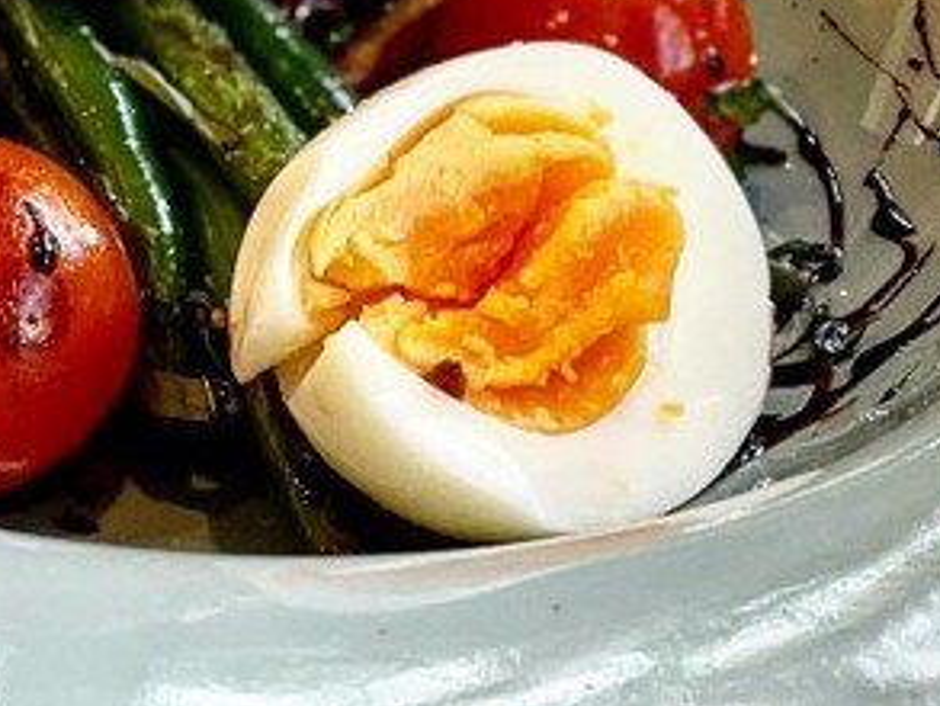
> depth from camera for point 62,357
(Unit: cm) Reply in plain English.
About 33.7 cm.
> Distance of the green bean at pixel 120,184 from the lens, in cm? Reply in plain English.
Somewhere near 36.6 cm.
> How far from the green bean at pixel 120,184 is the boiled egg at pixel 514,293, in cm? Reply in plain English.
Straight line: 4.3 cm.
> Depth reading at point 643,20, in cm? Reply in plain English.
Somewhere near 38.3 cm.
